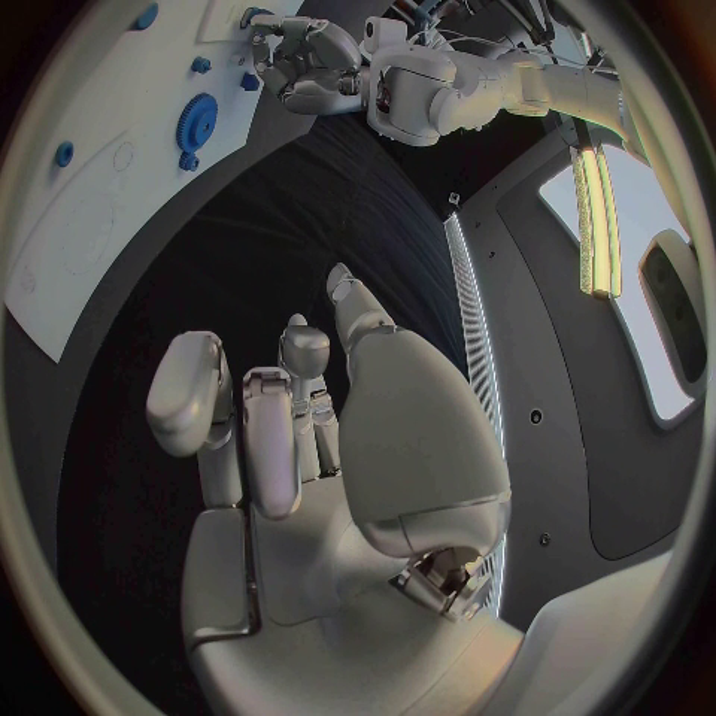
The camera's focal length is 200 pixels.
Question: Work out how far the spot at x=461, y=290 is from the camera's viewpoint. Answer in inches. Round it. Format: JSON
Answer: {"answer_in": 74}

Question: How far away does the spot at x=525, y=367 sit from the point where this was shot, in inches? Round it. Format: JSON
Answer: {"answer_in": 45}

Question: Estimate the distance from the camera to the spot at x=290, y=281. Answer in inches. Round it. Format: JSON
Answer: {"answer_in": 31}

